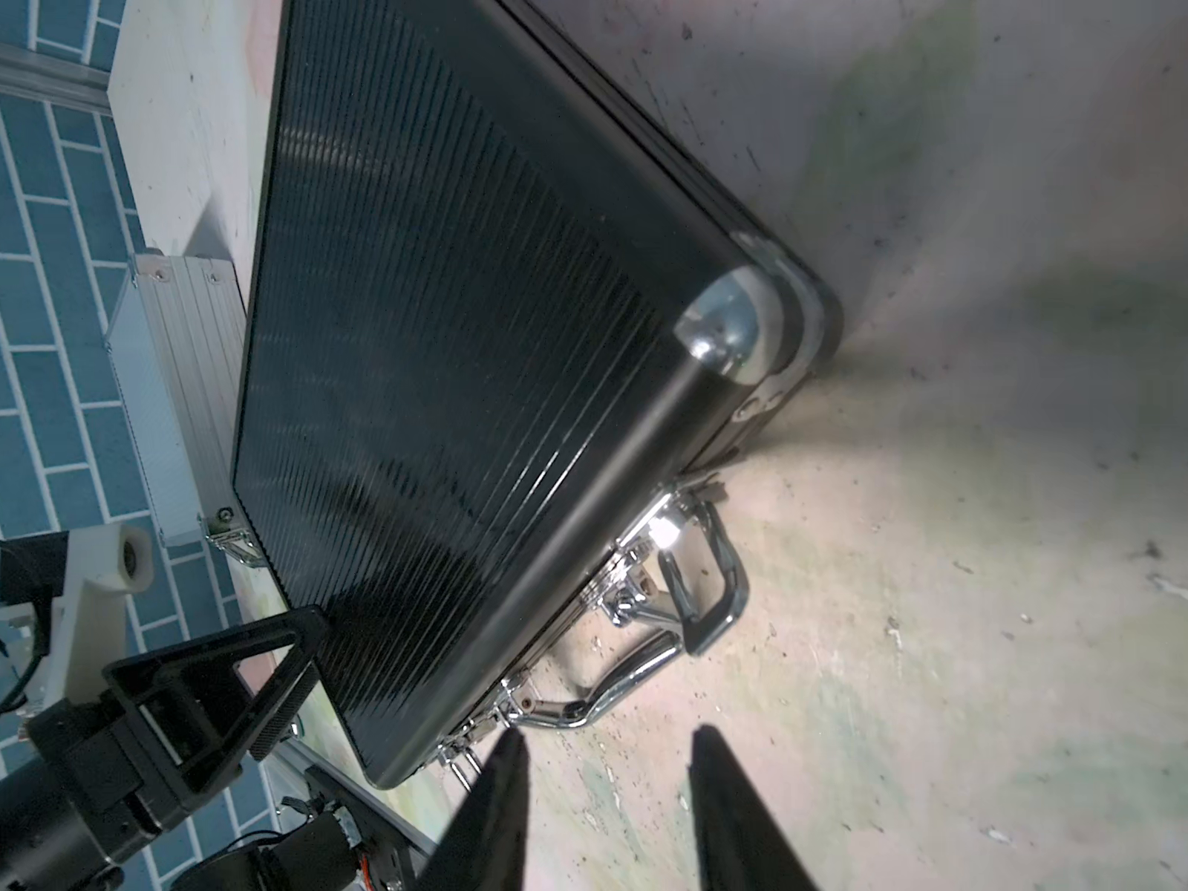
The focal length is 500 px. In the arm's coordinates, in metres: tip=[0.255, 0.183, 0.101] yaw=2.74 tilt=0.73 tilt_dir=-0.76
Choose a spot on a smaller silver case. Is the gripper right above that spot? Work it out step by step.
Smaller silver case: at (177, 386)
Going straight down, the gripper lands at: (785, 571)
Error right in the picture ≈ -0.430 m
Error up in the picture ≈ 0.031 m
Picture right, in the arm's axes = (cos(yaw), sin(yaw)) = (cos(2.74), sin(2.74)) = (-0.920, 0.391)
Picture up, in the arm's axes = (-sin(yaw), cos(yaw)) = (-0.391, -0.920)
Move = error right * picture right + error up * picture up = -0.430 * (-0.920, 0.391) + 0.031 * (-0.391, -0.920) = (0.383, -0.197) m
Goal = tip + move = (0.255, 0.183) + (0.383, -0.197) = (0.638, -0.014) m
Length of the move = sqrt(0.383^2 + (-0.197)^2) = 0.431 m
Lined up (within 0.02 m)? 0.431 >= 0.02, so no
